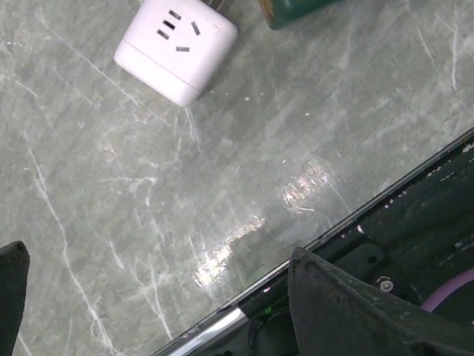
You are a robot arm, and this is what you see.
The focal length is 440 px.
Measured along the approach axis, the fingertips are short of the white plug seen at <178, 39> by one hundred fifty-four millimetres.
Taken left-right from the claw, the white plug seen at <178, 39> is located six millimetres right.
